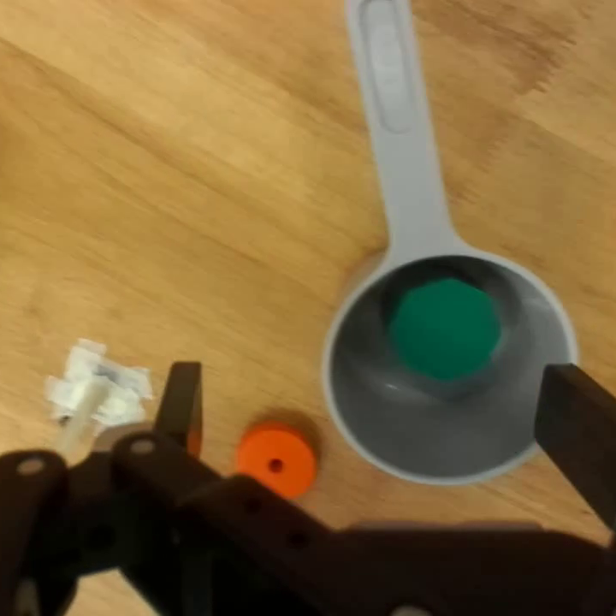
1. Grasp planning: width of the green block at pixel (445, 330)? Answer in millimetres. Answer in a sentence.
For the green block at pixel (445, 330), the width is 42 mm.
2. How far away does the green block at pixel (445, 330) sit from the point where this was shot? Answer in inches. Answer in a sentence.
From where the picture was taken, the green block at pixel (445, 330) is about 9.2 in away.
